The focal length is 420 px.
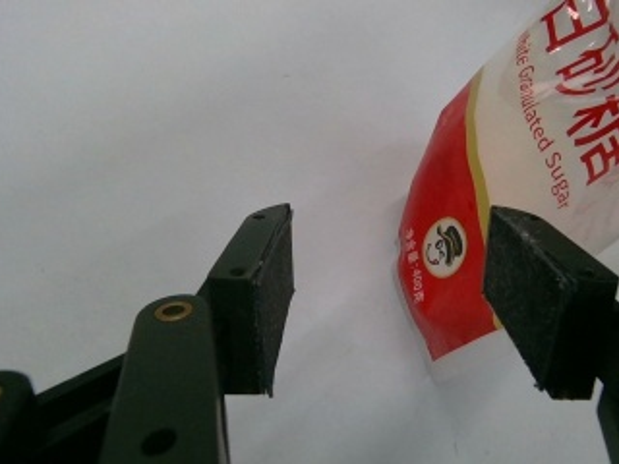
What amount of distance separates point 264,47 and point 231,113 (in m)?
0.053

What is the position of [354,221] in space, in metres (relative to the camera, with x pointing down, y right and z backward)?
(-0.005, 0.022, -0.197)

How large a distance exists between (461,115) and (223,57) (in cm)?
13.8

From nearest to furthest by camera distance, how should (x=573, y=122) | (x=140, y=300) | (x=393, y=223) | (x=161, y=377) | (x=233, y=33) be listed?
(x=161, y=377), (x=573, y=122), (x=140, y=300), (x=393, y=223), (x=233, y=33)

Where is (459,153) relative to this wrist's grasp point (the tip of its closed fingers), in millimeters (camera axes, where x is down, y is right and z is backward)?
(-31, 35, -40)

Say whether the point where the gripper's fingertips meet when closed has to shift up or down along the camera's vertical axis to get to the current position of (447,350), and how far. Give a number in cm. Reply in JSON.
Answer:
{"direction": "down", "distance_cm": 4.1}

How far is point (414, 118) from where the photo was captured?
236mm

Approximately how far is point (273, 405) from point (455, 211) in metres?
0.097

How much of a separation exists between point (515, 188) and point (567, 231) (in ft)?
0.076

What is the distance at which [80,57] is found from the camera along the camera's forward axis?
0.702ft

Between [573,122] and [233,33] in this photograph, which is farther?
[233,33]

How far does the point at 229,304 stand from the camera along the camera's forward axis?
0.077m

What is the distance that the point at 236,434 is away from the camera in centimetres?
14.8

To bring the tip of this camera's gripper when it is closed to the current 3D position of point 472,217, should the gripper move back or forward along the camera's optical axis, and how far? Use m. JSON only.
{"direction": "forward", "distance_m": 0.032}

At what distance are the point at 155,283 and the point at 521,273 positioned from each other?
0.443ft

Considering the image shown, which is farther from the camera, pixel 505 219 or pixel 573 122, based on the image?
pixel 573 122

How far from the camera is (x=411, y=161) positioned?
22.0 cm

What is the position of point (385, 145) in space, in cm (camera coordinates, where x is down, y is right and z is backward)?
(-4.6, 4.1, -22.2)

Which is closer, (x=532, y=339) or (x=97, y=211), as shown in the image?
(x=532, y=339)

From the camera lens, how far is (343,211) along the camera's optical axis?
0.649 ft

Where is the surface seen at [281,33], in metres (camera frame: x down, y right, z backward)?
(-0.116, -0.016, -0.248)

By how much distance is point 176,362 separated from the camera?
0.205 ft

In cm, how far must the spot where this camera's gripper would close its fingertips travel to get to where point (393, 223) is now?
9.2

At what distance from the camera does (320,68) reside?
240 mm

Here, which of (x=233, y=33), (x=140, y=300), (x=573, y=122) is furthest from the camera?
(x=233, y=33)

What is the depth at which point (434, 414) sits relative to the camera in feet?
0.531

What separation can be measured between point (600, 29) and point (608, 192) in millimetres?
52
